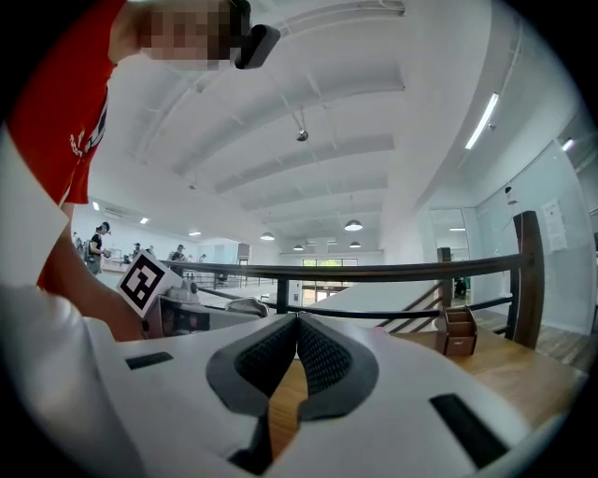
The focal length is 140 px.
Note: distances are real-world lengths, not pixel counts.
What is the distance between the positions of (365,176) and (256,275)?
417.0cm

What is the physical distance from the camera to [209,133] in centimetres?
222.9

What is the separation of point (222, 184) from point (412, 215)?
5490 millimetres

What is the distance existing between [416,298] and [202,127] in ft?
15.584

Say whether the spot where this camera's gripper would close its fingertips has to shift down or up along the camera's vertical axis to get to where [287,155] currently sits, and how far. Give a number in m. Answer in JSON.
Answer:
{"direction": "up", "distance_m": 2.155}

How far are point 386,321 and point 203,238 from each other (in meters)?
5.853

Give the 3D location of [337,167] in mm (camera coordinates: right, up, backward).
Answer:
(1017, 1967, -3476)

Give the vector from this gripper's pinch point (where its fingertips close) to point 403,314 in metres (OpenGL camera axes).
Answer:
(0.493, -0.293, -0.427)

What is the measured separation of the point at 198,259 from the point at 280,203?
147.33 inches

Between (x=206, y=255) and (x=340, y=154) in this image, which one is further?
(x=206, y=255)

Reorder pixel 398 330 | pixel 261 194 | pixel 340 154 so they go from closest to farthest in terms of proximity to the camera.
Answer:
pixel 398 330, pixel 340 154, pixel 261 194

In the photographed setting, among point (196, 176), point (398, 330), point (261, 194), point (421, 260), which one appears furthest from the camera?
point (261, 194)

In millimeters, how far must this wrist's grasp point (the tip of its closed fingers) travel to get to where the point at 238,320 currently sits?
86

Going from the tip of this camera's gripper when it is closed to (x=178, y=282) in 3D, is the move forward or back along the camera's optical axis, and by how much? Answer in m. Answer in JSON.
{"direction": "forward", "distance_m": 0.052}

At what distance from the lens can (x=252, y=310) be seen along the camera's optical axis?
0.576 ft

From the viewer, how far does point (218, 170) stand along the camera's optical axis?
11.298 feet

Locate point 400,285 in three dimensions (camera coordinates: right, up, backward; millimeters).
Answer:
(1483, -658, -1779)

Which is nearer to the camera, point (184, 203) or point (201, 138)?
point (201, 138)

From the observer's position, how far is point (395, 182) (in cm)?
309.9

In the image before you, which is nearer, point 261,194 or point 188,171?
point 188,171

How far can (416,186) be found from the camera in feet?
6.708

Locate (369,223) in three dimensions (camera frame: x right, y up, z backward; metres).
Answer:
(3.103, 0.764, -5.894)

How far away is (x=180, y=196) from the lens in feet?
11.763

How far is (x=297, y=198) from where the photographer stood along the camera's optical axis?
474.1 cm

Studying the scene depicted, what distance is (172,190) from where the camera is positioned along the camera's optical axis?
3329mm

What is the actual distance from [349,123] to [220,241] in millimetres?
5581

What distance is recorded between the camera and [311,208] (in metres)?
5.322
